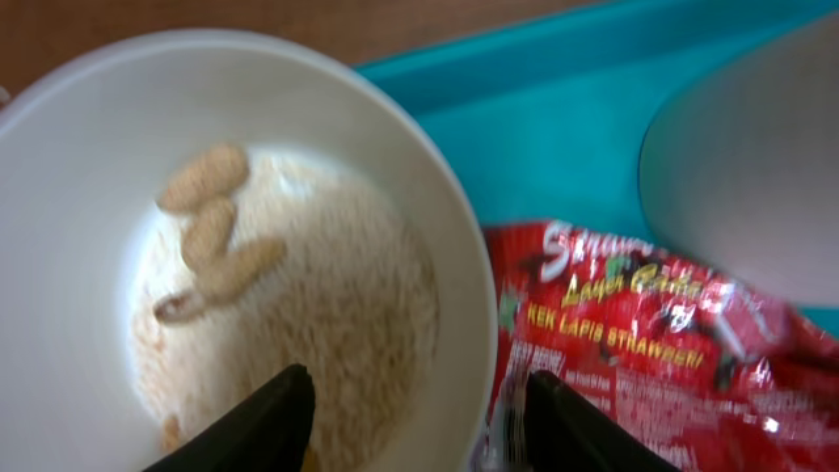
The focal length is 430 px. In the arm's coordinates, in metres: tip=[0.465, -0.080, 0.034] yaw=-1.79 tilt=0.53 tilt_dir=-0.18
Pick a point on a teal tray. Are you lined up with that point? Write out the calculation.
Teal tray: pixel (551, 118)
Going straight down, the gripper lands at: (418, 368)
Offset right in the picture ~ 0.040 m
Offset up in the picture ~ 0.073 m
Picture right, in the arm's axes = (cos(yaw), sin(yaw)) = (cos(-1.79), sin(-1.79)) = (-0.217, -0.976)
Picture up, in the arm's axes = (-sin(yaw), cos(yaw)) = (0.976, -0.217)
Move = offset right * picture right + offset up * picture up = 0.040 * (-0.217, -0.976) + 0.073 * (0.976, -0.217) = (0.063, -0.055) m
Target = tip + move = (0.465, -0.080) + (0.063, -0.055) = (0.528, -0.135) m
Distance to move = sqrt(0.063**2 + (-0.055)**2) = 0.084 m
Lined up (within 0.02 m)? 0.084 >= 0.02, so no
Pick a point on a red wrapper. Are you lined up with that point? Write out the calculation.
Red wrapper: pixel (616, 328)
Going straight down, the gripper lands at: (418, 368)
Offset right in the picture ~ 0.053 m
Offset up in the picture ~ 0.011 m
Picture right, in the arm's axes = (cos(yaw), sin(yaw)) = (cos(-1.79), sin(-1.79)) = (-0.217, -0.976)
Picture up, in the arm's axes = (-sin(yaw), cos(yaw)) = (0.976, -0.217)
Move = offset right * picture right + offset up * picture up = 0.053 * (-0.217, -0.976) + 0.011 * (0.976, -0.217) = (-0.001, -0.054) m
Target = tip + move = (0.465, -0.080) + (-0.001, -0.054) = (0.464, -0.134) m
Distance to move = sqrt((-0.001)**2 + (-0.054)**2) = 0.054 m
Lined up (within 0.02 m)? 0.054 >= 0.02, so no
